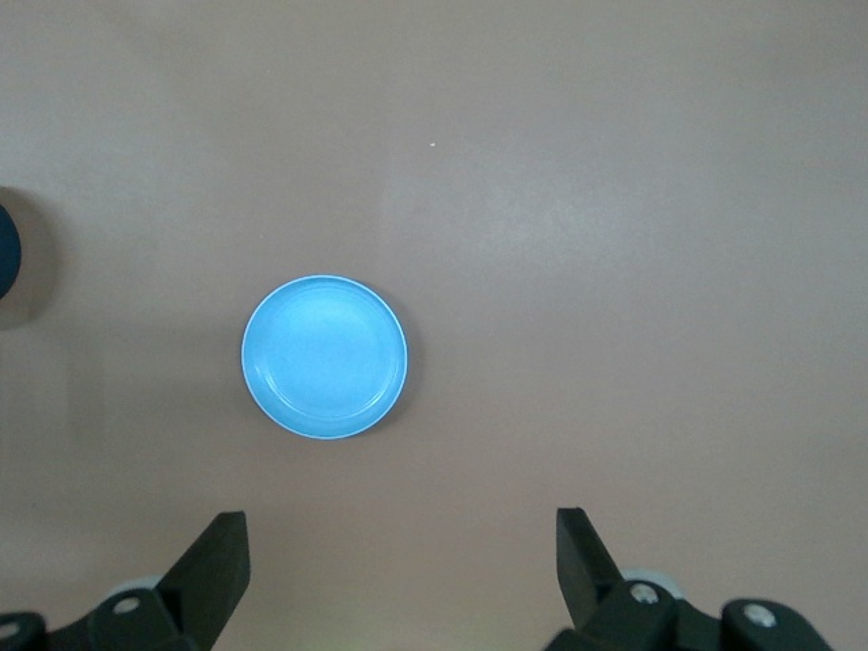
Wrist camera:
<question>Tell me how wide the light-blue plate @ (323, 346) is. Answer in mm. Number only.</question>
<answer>198</answer>
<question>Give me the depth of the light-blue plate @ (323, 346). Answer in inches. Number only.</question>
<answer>25.2</answer>
